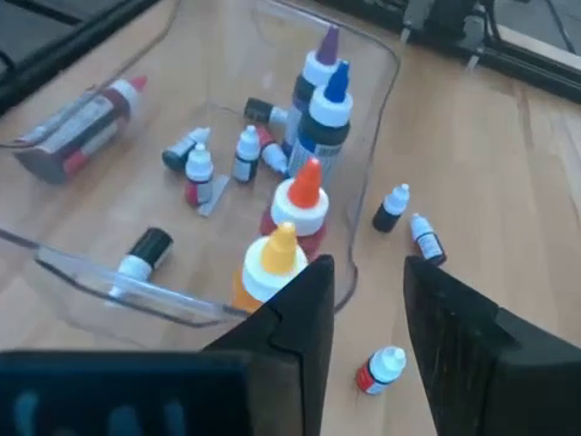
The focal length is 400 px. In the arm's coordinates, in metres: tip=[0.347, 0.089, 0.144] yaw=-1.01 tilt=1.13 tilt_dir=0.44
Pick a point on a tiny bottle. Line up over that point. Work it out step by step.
Tiny bottle: pixel (249, 150)
Going straight down, the gripper lands at: (284, 430)
Error right in the image: about -0.049 m
Error up in the image: about 0.177 m
Image right, in the arm's axes = (cos(yaw), sin(yaw)) = (cos(-1.01), sin(-1.01)) = (0.532, -0.847)
Image up, in the arm's axes = (-sin(yaw), cos(yaw)) = (0.847, 0.532)
Move = error right * image right + error up * image up = -0.049 * (0.532, -0.847) + 0.177 * (0.847, 0.532) = (0.124, 0.136) m
Target = tip + move = (0.347, 0.089) + (0.124, 0.136) = (0.471, 0.225) m
Length of the move = sqrt(0.124^2 + 0.136^2) = 0.184 m
Lined up already (within 0.02 m)? 0.184 >= 0.02, so no
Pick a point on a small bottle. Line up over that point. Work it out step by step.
Small bottle: pixel (391, 210)
Going straight down, the gripper lands at: (284, 430)
Error right in the image: about 0.066 m
Error up in the image: about 0.154 m
Image right, in the arm's axes = (cos(yaw), sin(yaw)) = (cos(-1.01), sin(-1.01)) = (0.532, -0.847)
Image up, in the arm's axes = (-sin(yaw), cos(yaw)) = (0.847, 0.532)
Move = error right * image right + error up * image up = 0.066 * (0.532, -0.847) + 0.154 * (0.847, 0.532) = (0.166, 0.026) m
Target = tip + move = (0.347, 0.089) + (0.166, 0.026) = (0.513, 0.115) m
Length of the move = sqrt(0.166^2 + 0.026^2) = 0.168 m
Lined up already (within 0.02 m)? 0.168 >= 0.02, so no
